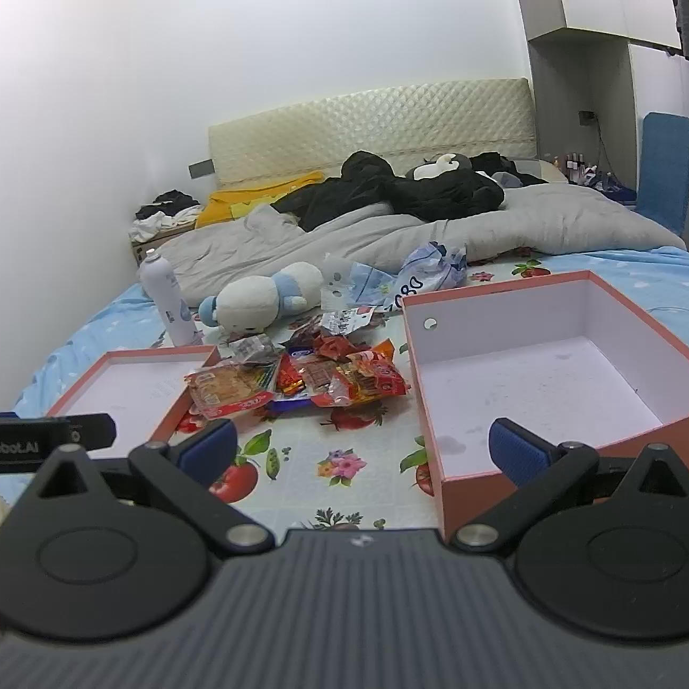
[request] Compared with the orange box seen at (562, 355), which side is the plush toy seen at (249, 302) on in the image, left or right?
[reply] Left.
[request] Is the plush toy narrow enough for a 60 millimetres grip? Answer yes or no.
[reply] No.
